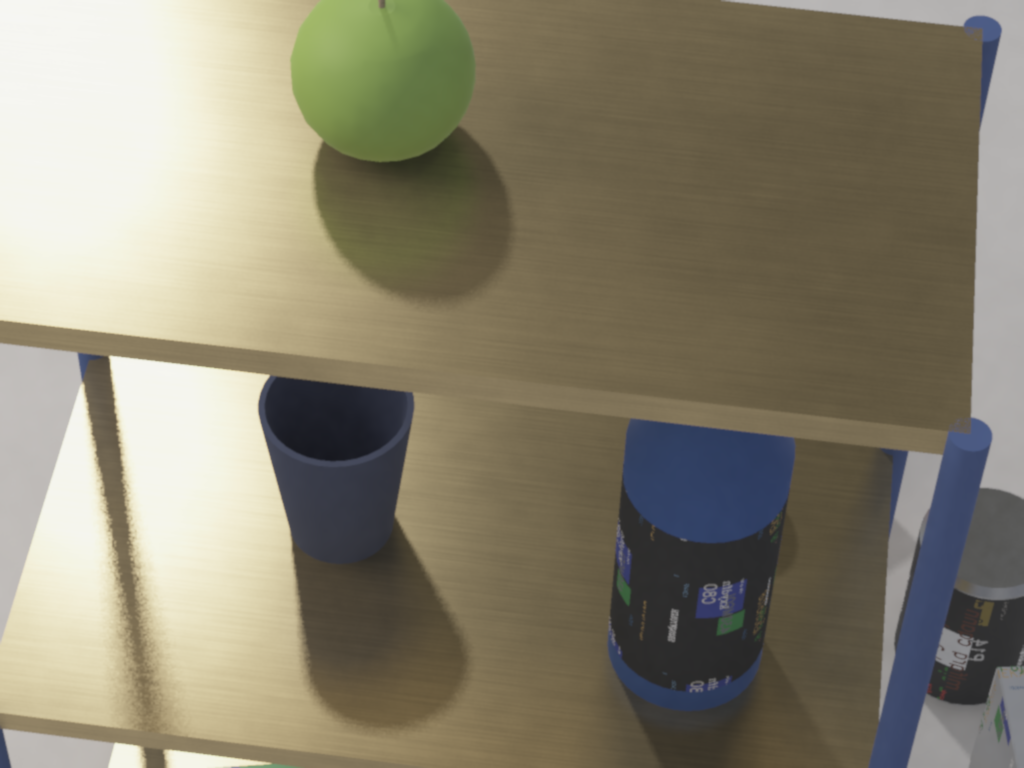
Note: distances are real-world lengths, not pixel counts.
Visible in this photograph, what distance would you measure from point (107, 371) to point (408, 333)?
359 mm

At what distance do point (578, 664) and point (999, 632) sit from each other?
34.5 cm

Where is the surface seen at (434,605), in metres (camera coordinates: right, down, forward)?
(-0.034, 0.098, 1.171)

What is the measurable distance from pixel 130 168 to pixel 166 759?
1.723 feet

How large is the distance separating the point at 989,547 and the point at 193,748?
0.48 m

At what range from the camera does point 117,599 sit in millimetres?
1169

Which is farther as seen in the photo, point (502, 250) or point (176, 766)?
point (176, 766)

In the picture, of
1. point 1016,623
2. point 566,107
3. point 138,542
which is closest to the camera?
point 566,107

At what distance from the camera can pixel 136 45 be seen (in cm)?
101.9

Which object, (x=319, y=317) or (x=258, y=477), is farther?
(x=258, y=477)

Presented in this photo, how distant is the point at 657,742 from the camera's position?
1.13m

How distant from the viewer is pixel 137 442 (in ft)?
4.02

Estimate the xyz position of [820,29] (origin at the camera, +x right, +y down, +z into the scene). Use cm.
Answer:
(12.0, -13.8, 103.4)

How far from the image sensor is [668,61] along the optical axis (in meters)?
1.02

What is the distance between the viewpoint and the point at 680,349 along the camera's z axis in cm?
92.7

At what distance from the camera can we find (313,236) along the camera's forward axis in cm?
95.8

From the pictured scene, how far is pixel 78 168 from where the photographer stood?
97.7cm
